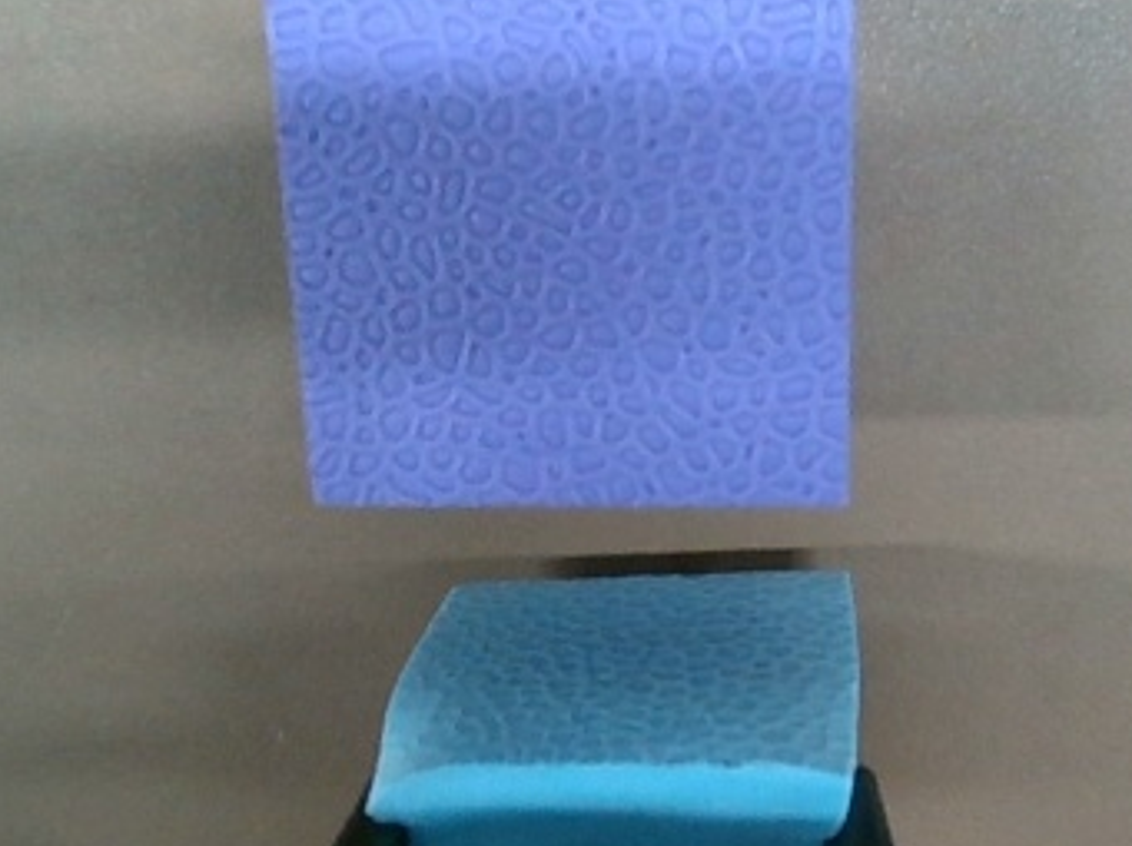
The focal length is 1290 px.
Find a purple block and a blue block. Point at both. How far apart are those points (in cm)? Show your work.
Purple block: at (575, 227), depth ≈ 13.1 cm
Blue block: at (612, 738), depth ≈ 14.1 cm
Offset in the image plane ≈ 5.5 cm
Depth offset = 14.1 − 13.1 = 1.0 cm
Total distance = √(offset in the image plane² + depth offset²) = √(5.5² + 1.0²) = 5.6 cm
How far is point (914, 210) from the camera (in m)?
0.189
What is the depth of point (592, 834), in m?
0.136
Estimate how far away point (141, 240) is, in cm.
19.7
